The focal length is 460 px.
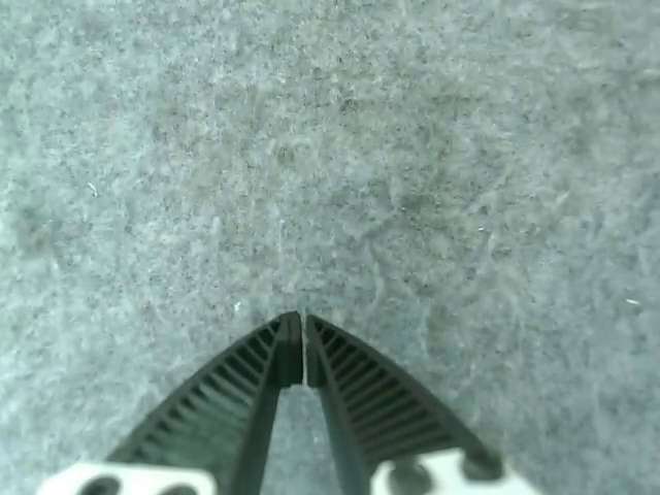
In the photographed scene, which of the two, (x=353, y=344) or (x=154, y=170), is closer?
(x=353, y=344)

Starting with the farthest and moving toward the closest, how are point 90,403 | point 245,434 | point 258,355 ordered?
point 90,403
point 258,355
point 245,434

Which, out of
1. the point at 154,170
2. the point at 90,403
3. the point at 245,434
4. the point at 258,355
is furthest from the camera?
the point at 154,170

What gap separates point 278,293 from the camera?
156 millimetres

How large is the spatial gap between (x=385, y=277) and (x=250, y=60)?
0.098 m

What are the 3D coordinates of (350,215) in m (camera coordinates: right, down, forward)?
(0.008, -0.012, 0.164)

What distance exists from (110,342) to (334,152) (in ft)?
0.326

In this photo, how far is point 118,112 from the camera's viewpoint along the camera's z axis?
170 millimetres

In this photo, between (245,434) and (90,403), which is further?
(90,403)

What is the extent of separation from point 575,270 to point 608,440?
0.183ft

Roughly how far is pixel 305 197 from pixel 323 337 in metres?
0.060

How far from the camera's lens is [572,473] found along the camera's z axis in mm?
146

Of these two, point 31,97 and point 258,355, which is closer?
point 258,355

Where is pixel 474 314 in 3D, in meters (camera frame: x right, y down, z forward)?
(0.050, 0.022, 0.157)

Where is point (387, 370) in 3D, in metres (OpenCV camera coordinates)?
(0.013, 0.027, 0.104)

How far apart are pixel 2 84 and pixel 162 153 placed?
0.218ft

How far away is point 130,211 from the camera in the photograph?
16.1cm

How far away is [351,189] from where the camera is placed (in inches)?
6.57

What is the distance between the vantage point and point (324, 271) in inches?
6.24

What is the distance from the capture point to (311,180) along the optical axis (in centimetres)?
16.7

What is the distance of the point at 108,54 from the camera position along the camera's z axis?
177 millimetres

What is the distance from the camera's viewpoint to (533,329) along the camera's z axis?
0.157 metres

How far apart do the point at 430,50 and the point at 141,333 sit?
0.490 feet
